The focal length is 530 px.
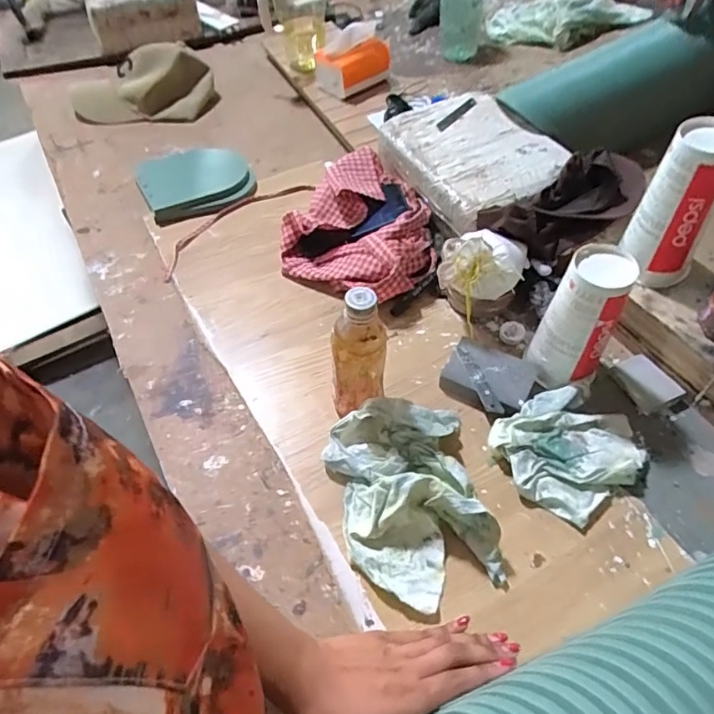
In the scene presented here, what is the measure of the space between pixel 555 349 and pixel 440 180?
301mm

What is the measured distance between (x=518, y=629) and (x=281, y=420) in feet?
1.044

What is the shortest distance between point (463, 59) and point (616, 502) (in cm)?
97.3

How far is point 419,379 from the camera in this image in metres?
0.657

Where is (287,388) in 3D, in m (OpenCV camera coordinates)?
(-0.084, 0.038, 0.645)

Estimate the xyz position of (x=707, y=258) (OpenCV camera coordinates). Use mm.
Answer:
(486, -136, 742)

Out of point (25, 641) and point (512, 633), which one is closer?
point (25, 641)

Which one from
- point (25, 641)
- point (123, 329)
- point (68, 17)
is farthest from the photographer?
point (68, 17)

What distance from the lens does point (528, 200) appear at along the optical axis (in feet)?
2.343

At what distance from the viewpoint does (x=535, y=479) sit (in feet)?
1.807

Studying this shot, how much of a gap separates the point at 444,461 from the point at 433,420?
4.4cm

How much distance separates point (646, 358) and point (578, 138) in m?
0.467

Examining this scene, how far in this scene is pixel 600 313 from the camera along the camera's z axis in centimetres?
53.4

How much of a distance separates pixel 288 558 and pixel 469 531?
0.177m

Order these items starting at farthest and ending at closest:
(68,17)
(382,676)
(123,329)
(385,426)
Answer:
1. (68,17)
2. (123,329)
3. (385,426)
4. (382,676)

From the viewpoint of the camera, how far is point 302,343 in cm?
69.0

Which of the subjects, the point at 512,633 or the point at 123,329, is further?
the point at 123,329

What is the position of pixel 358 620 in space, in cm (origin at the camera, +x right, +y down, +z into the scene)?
(0.1, 23.7, 48.3)

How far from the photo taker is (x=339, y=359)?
544 millimetres

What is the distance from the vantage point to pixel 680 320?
0.606m

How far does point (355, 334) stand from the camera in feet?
1.675

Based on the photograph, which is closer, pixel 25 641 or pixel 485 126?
pixel 25 641

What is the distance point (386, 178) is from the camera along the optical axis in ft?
2.769
